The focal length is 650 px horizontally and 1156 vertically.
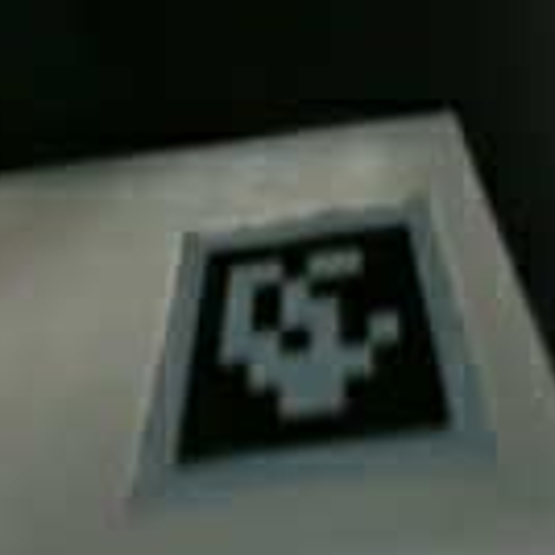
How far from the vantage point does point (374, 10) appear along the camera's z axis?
80mm

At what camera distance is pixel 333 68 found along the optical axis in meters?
0.08

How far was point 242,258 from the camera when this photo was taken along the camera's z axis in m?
0.07

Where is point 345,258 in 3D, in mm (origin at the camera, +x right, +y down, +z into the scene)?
(7, -1, 64)

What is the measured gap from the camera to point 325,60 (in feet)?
0.27

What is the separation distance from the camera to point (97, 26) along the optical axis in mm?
81

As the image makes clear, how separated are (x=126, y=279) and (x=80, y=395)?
0.01m

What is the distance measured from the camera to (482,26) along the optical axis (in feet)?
0.26

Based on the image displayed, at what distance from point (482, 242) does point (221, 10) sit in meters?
0.04

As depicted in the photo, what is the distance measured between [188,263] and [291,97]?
2.2cm

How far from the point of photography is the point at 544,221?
0.09 m

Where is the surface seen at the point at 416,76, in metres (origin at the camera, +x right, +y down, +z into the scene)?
(0.018, -0.014, 0.082)

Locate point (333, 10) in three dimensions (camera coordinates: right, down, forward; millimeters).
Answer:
(7, -19, 80)

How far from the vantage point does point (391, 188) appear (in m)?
0.07

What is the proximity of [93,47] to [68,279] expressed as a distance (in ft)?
0.07

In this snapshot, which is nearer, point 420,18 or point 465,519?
point 465,519

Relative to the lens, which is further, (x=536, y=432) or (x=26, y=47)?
(x=26, y=47)

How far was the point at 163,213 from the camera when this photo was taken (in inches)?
2.92

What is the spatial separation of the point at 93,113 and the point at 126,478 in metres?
0.04

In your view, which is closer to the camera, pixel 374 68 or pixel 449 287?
pixel 449 287
